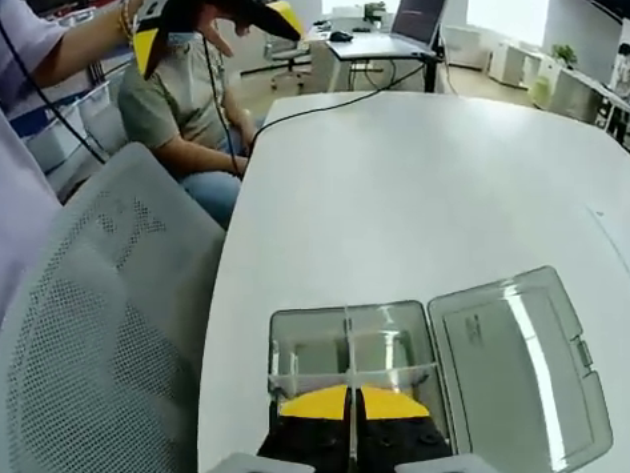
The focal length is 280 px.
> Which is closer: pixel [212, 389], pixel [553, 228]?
Pixel [212, 389].
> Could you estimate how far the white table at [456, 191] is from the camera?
35.2 centimetres.
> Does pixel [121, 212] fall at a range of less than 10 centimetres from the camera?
No.
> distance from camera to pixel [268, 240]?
32.2 centimetres.
